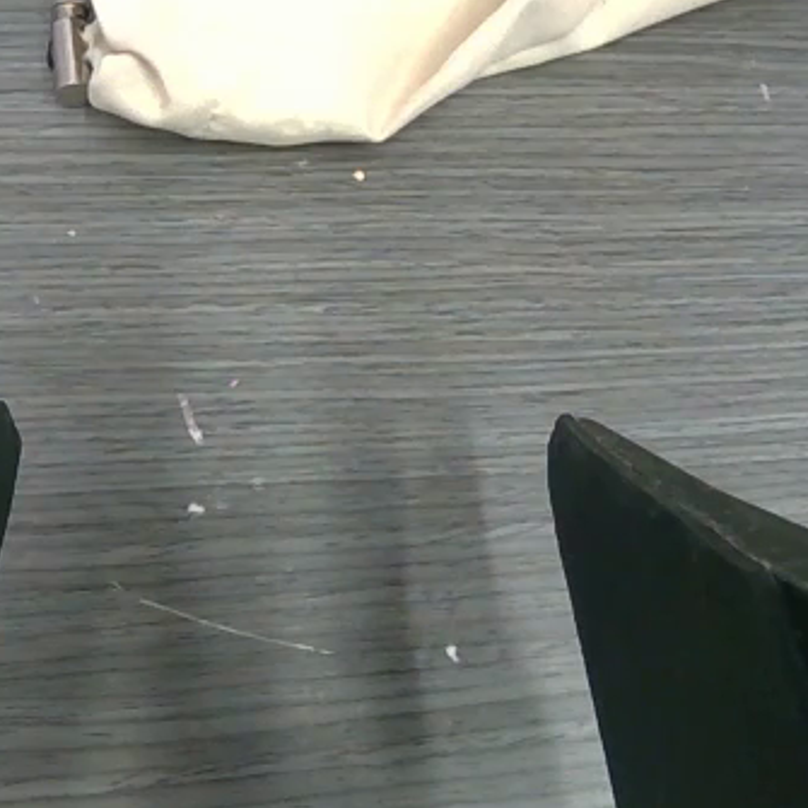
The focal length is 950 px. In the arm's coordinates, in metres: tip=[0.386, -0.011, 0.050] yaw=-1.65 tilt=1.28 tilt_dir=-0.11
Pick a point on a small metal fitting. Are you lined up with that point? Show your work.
Small metal fitting: pixel (68, 51)
Where the gripper would land if it went straight down: (264, 483)
Offset right in the image ≈ -0.045 m
Offset up in the image ≈ 0.091 m
Image right, in the arm's axes = (cos(yaw), sin(yaw)) = (cos(-1.65), sin(-1.65)) = (-0.079, -0.997)
Image up, in the arm's axes = (-sin(yaw), cos(yaw)) = (0.997, -0.079)
Move = offset right × image right + offset up × image up = -0.045 × (-0.079, -0.997) + 0.091 × (0.997, -0.079) = (0.094, 0.038) m
Target = tip + move = (0.386, -0.011) + (0.094, 0.038) = (0.480, 0.027) m
Distance to move = √(0.094² + 0.038²) = 0.101 m
Lined up (within 0.02 m)? 0.101 ≥ 0.02, so no
